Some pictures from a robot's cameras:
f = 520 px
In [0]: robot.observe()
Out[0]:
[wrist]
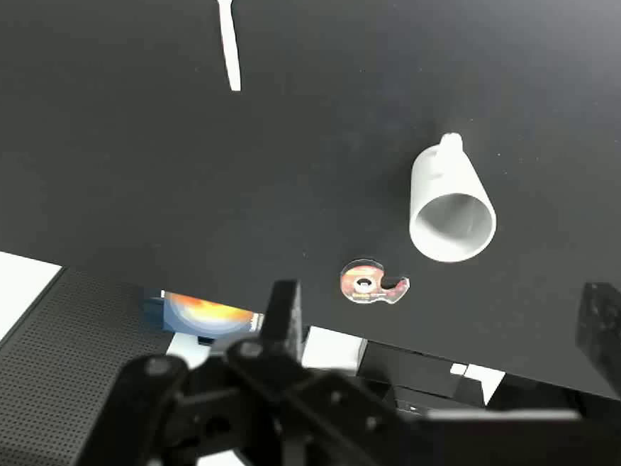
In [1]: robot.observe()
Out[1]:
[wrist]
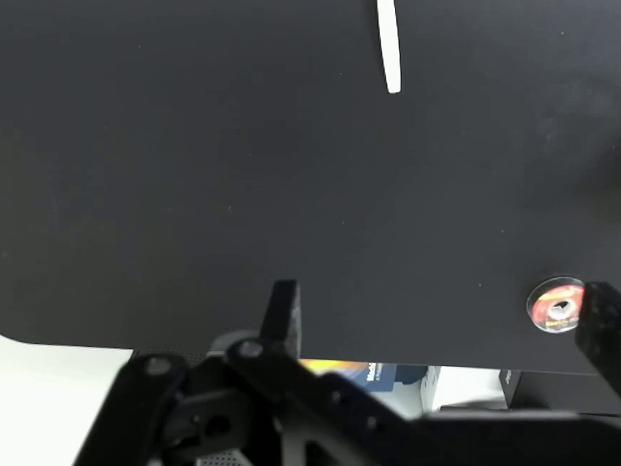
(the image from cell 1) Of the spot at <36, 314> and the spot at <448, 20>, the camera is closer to the spot at <448, 20>.
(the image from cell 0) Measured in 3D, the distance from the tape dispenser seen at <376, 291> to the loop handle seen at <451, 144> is 24.2 centimetres.
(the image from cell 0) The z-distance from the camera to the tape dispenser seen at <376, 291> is 71.6 centimetres.
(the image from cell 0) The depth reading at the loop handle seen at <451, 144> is 56.6 centimetres.
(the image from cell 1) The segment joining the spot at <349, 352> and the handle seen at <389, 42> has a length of 36.0 centimetres.
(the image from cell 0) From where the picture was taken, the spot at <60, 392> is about 107.4 centimetres away.
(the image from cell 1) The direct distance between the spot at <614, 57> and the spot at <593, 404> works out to 66.5 centimetres.
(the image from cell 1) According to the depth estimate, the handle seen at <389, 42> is 42.4 centimetres from the camera.
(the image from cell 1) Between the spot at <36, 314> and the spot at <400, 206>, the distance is 42.3 centimetres.
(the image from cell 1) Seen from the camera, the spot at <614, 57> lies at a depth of 42.3 centimetres.
